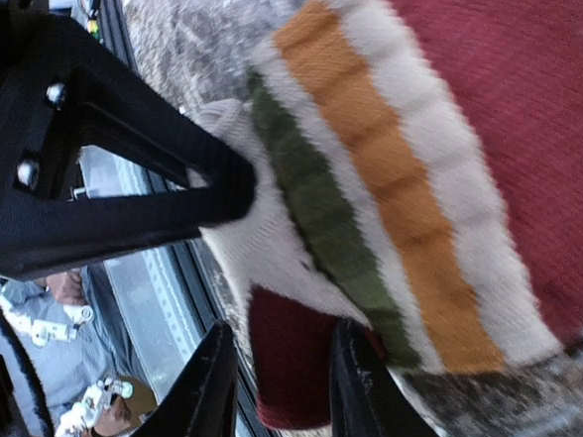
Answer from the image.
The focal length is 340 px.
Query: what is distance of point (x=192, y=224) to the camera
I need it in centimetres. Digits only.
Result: 8.4
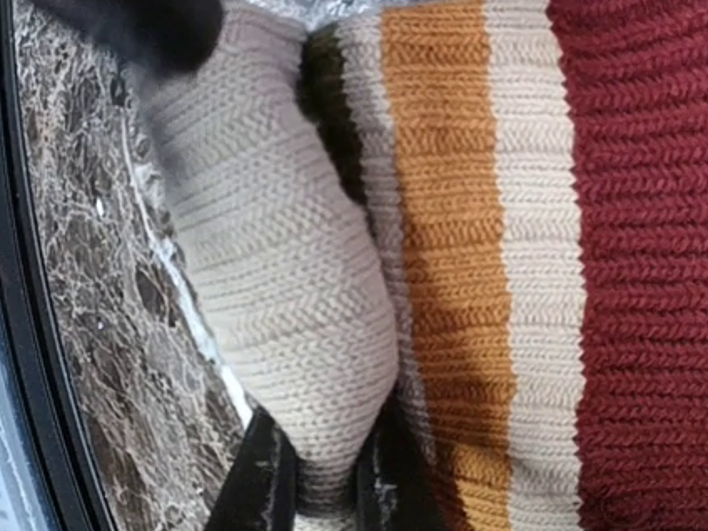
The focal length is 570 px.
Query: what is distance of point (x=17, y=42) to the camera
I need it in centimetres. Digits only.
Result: 17.9
